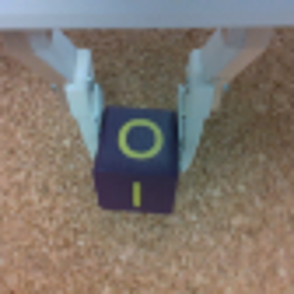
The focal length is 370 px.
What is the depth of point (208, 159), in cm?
20.1
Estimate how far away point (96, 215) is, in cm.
19.1
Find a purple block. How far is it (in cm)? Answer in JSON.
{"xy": [138, 162], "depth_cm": 16.0}
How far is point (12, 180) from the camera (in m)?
0.196
